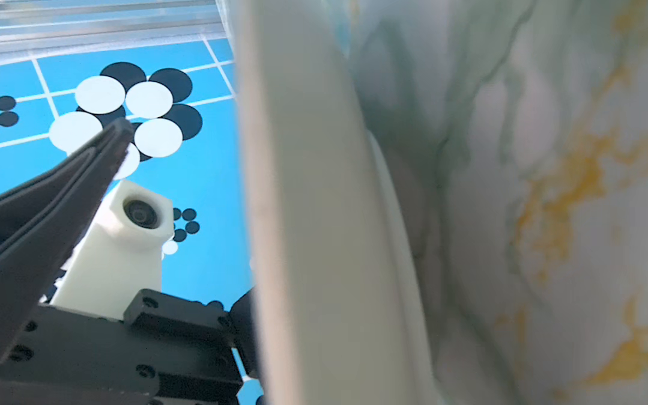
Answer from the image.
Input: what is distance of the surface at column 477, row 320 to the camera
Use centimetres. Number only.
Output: 8.3
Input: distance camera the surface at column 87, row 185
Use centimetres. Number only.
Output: 15.0
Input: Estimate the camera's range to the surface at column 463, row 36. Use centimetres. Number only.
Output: 6.6
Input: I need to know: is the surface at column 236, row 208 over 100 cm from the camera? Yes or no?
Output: no
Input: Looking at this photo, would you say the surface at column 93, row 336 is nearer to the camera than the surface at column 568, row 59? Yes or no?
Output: no
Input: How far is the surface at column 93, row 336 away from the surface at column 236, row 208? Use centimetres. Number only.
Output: 27.8
